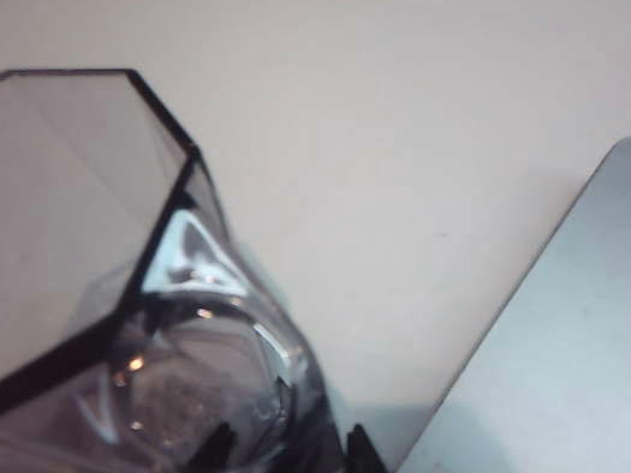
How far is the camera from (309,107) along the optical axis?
0.843 ft

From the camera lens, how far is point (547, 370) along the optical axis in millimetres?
142

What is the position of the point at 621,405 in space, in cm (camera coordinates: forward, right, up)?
(13.3, 7.6, -4.2)

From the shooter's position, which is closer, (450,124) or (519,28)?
(450,124)

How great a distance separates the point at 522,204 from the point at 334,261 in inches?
2.89

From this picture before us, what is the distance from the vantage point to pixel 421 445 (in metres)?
0.137

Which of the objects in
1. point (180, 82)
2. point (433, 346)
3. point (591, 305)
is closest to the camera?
point (591, 305)

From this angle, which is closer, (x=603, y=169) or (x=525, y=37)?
(x=603, y=169)

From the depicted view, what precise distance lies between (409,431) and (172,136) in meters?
0.176

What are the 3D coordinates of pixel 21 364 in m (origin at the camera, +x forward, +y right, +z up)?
(0.201, -0.104, -0.045)

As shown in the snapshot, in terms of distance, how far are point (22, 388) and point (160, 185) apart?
0.317ft

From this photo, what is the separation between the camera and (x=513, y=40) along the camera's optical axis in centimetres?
25.9

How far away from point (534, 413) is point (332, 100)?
0.558 feet

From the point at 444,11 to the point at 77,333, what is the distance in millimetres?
231

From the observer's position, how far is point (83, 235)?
0.777 feet

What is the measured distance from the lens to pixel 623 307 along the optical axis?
148 mm

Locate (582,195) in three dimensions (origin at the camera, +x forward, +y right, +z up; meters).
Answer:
(0.172, 0.086, 0.013)

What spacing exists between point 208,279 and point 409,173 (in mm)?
90

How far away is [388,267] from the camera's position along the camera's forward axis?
196 millimetres

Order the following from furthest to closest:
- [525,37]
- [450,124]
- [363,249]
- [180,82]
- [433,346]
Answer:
[180,82]
[525,37]
[450,124]
[363,249]
[433,346]

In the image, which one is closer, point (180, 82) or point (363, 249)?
point (363, 249)

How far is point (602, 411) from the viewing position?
13.3cm

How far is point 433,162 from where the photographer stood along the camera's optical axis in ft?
0.730
